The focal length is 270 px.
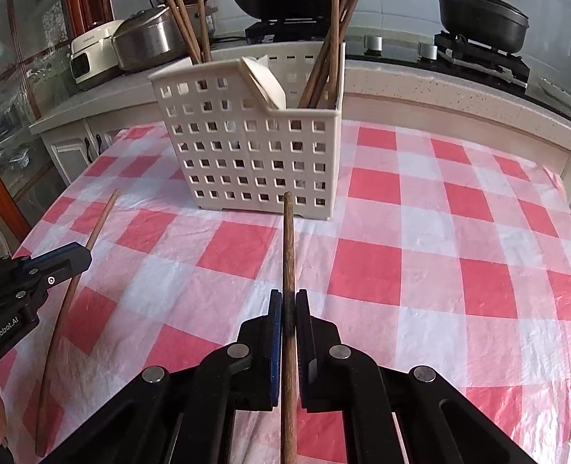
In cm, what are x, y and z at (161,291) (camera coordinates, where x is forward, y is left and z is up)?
(21.0, 10.6, -5.0)

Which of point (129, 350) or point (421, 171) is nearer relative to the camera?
point (129, 350)

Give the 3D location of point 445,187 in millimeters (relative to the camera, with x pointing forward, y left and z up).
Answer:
(275, -188, 53)

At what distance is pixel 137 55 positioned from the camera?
1.873 feet

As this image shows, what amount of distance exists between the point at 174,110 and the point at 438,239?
0.853 feet

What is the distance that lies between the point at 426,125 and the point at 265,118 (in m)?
0.306

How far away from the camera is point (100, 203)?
314 millimetres

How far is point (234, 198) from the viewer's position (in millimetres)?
255

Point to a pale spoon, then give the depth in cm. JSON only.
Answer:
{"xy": [268, 84], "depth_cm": 16.0}

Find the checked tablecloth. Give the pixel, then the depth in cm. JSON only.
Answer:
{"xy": [439, 250], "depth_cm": 21.4}

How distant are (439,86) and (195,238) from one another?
37.3cm

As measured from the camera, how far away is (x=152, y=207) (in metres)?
0.293

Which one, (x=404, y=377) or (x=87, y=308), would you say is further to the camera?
(x=87, y=308)

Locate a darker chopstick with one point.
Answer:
[288, 246]

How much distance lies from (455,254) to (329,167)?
0.138m

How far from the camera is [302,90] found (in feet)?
0.768

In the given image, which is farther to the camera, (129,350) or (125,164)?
(125,164)

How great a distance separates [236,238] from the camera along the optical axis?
0.245 metres

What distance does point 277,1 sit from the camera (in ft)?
1.408

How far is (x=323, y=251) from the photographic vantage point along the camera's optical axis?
22.7 cm

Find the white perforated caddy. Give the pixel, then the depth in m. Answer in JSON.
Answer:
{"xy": [251, 154], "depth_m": 0.212}
